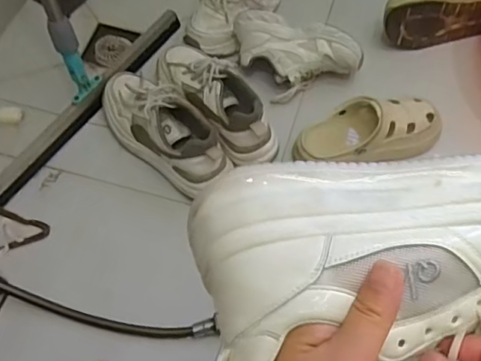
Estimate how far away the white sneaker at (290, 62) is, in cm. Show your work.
Edges: (234, 32), (362, 62)
Actual size across the view ≈ 23.4 cm
Size in the image = sqrt((362 - 234)^2 + (62 - 32)^2) = 131 px
Focal length ≈ 530 px
Depth = focal length * actual size / size in the image = 530 * 23.4 / 131 = 94.7 cm
